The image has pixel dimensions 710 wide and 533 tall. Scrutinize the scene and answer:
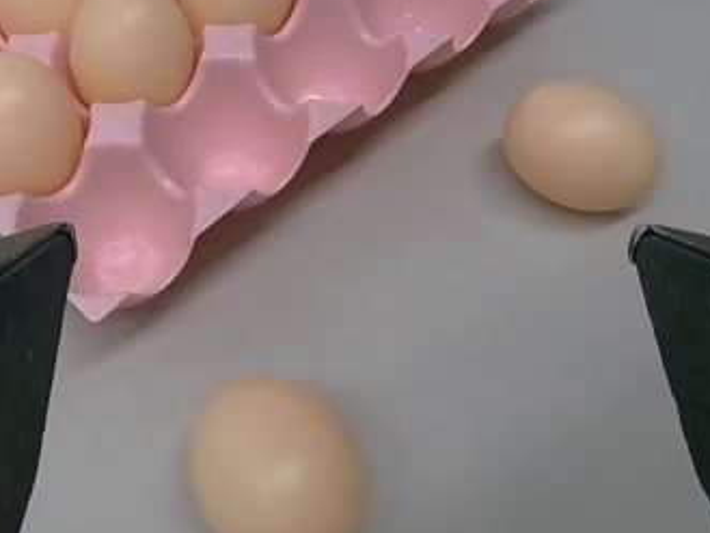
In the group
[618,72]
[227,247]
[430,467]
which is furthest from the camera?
[618,72]

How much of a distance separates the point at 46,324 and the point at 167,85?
18.0 centimetres

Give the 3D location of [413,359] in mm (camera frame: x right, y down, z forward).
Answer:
(16, 26, 243)

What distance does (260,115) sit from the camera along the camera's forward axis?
26.4 centimetres

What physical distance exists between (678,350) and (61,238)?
2.78 inches

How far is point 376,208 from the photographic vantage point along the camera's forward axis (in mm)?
273

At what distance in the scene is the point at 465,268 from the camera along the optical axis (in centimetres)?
26.2

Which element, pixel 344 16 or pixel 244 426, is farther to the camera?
pixel 344 16

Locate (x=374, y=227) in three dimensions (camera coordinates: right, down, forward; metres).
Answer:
(0.005, -0.012, 0.269)

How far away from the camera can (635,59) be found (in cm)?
32.2

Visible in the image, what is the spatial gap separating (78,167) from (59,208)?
0.01 metres

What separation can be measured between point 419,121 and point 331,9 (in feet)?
0.16

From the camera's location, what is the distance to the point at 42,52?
0.837 feet

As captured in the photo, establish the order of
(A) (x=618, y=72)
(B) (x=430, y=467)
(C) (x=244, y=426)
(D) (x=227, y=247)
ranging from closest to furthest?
1. (C) (x=244, y=426)
2. (B) (x=430, y=467)
3. (D) (x=227, y=247)
4. (A) (x=618, y=72)

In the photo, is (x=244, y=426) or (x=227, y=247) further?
(x=227, y=247)

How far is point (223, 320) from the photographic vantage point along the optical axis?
0.804 feet

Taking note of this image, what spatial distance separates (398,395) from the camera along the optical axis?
0.773 feet

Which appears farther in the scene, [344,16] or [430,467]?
[344,16]

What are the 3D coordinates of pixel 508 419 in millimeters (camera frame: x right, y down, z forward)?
(40, 41, 235)

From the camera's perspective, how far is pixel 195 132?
10.20 inches

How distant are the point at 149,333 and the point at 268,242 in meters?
0.05

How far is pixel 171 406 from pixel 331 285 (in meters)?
0.06

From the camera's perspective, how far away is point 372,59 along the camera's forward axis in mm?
283
